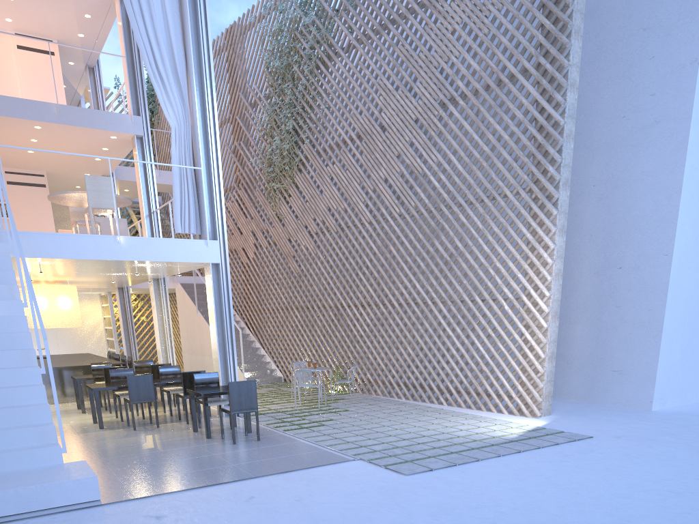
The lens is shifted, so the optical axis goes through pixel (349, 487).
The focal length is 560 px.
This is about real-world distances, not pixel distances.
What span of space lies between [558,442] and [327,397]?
2785 mm

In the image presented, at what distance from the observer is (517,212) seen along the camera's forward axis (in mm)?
5465

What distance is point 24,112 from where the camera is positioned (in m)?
5.03

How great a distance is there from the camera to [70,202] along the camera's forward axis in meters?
4.48

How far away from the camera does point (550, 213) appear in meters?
4.11

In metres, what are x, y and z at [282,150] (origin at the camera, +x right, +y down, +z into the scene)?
(-0.74, -3.73, 6.21)

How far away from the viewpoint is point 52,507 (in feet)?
8.34

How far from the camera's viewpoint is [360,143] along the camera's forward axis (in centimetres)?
535

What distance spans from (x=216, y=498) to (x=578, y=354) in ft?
12.9

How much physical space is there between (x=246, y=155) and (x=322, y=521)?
645 cm

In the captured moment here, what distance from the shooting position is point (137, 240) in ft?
13.4

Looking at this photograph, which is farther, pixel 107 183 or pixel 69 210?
pixel 69 210

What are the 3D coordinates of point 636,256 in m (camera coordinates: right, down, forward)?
(2.33, -1.88, 4.56)

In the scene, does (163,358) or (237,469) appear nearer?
(237,469)

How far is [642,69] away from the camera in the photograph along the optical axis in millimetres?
4276

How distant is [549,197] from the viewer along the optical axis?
13.4ft

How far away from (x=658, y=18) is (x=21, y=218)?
6.79 m

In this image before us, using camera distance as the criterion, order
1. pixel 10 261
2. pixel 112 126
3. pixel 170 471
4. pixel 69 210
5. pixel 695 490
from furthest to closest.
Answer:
pixel 112 126 > pixel 69 210 > pixel 10 261 > pixel 170 471 > pixel 695 490

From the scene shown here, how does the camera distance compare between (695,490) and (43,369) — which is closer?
(695,490)

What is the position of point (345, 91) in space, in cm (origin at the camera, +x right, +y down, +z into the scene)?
(-4, -384, 545)

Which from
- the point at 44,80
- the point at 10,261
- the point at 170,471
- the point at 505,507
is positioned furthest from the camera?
the point at 44,80

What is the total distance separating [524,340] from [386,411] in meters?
1.26

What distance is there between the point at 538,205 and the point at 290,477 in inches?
114
